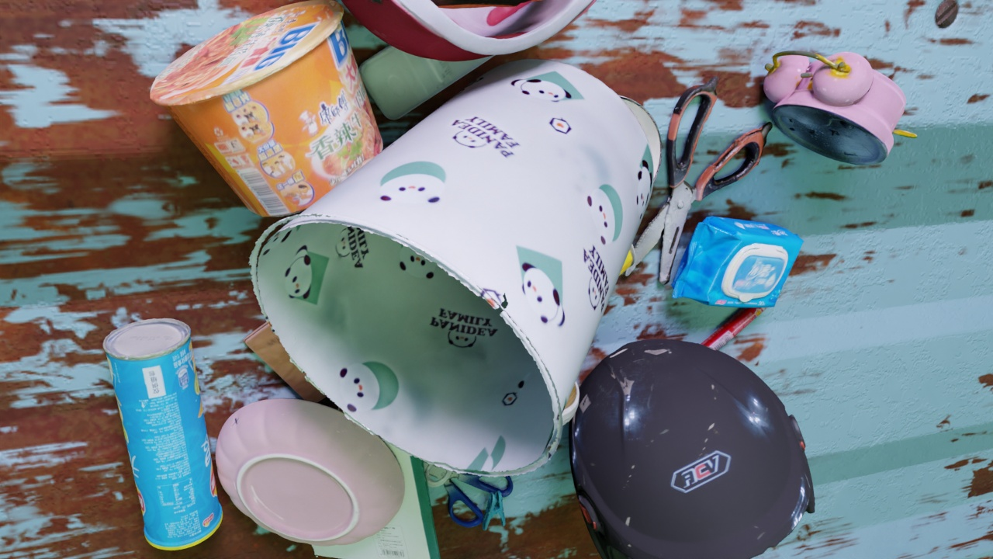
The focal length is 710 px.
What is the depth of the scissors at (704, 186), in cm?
74.9
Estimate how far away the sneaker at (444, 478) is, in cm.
72.3
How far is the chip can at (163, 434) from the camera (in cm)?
65.5
